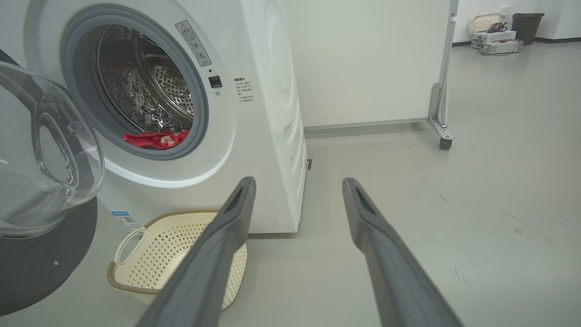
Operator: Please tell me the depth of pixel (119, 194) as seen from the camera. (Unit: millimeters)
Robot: Roughly 625 millimeters.
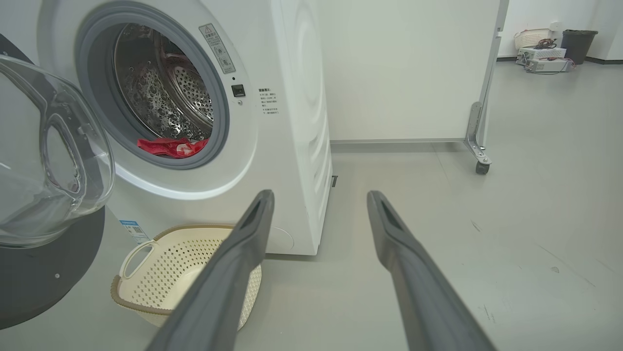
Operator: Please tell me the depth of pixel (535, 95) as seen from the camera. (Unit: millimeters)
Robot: Roughly 1433 millimeters.
